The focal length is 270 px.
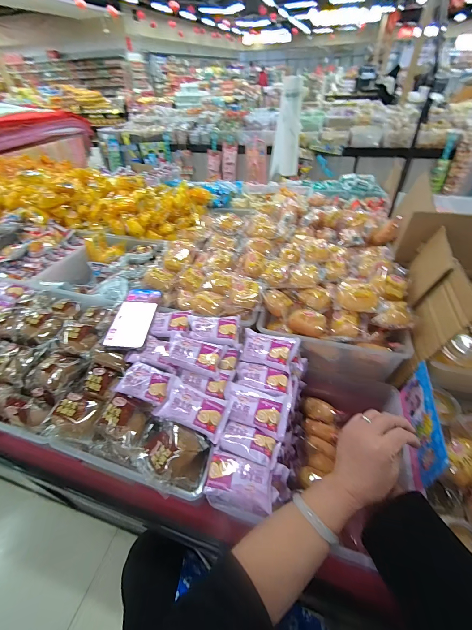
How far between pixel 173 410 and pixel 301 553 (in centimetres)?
24.3

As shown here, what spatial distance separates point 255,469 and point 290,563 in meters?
0.107

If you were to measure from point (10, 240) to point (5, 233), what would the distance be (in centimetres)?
2.6

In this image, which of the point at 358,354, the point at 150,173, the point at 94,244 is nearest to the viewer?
the point at 358,354

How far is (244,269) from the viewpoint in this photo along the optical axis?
2.140 ft

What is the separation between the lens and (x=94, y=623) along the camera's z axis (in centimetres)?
81.3

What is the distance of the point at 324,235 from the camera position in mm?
842

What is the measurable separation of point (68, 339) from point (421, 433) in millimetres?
640

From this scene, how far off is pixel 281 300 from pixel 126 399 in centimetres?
34.7

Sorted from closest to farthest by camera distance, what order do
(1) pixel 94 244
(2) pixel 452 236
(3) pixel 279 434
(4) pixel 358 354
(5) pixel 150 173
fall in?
1. (3) pixel 279 434
2. (4) pixel 358 354
3. (2) pixel 452 236
4. (1) pixel 94 244
5. (5) pixel 150 173

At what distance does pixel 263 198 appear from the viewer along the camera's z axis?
1.165m

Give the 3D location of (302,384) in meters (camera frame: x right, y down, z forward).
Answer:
(0.129, 0.134, 0.527)

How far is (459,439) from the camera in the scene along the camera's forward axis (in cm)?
42.5

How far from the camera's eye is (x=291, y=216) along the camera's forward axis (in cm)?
82.9

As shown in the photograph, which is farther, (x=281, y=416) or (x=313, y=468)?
(x=313, y=468)

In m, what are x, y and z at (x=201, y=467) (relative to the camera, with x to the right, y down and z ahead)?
(-0.053, 0.234, 0.420)

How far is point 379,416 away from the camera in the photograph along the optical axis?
390 millimetres

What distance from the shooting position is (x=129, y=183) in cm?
95.5

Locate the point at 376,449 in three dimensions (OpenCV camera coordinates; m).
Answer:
(0.177, 0.170, 0.344)

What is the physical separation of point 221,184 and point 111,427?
92.7cm

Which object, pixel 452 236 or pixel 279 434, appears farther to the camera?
pixel 452 236

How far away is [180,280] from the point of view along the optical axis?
663 millimetres

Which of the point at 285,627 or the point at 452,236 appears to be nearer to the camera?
the point at 285,627
